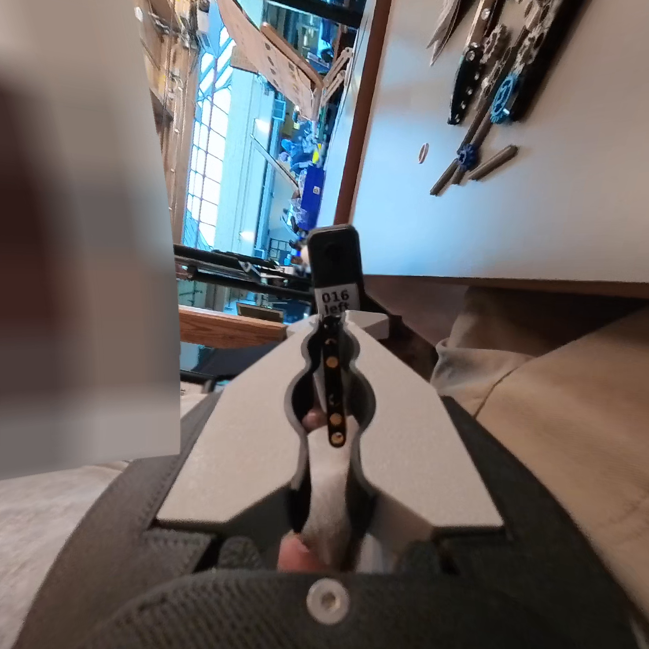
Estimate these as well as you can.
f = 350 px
more distant of the point at (602, 114) / the point at (221, 406) = The point at (602, 114).
camera range to the point at (422, 27) = 427 millimetres.
estimated depth of the point at (307, 389) = 105 millimetres.
line length the point at (484, 337) to the point at (422, 27) = 373 millimetres.
depth to the point at (557, 521) = 60 millimetres.
